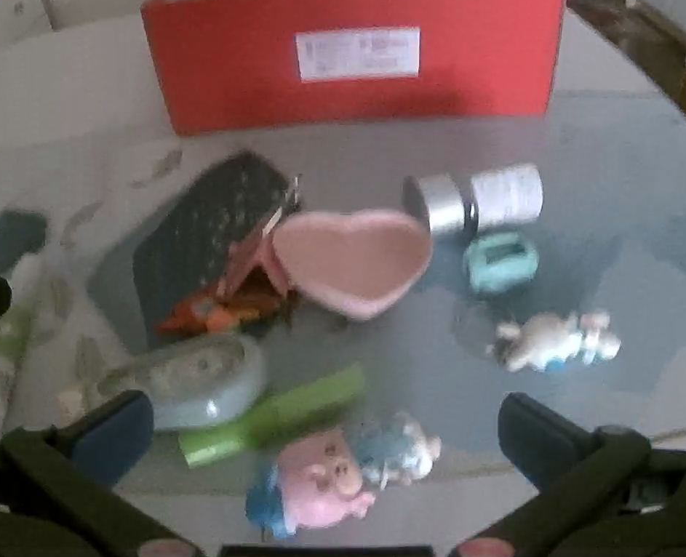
> Give me the depth of the spot at (300, 161).
(A) 0.560m
(B) 0.339m
(B) 0.339m
> The spot at (98, 93) further away than the spot at (466, 494)?
(A) No
(B) Yes
(B) Yes
> For this image, determine the depth of the spot at (158, 395).
(A) 0.311m
(B) 0.201m
(B) 0.201m
> Is the spot at (158, 267) further back in the scene than the spot at (519, 68)?
(A) No
(B) Yes
(A) No
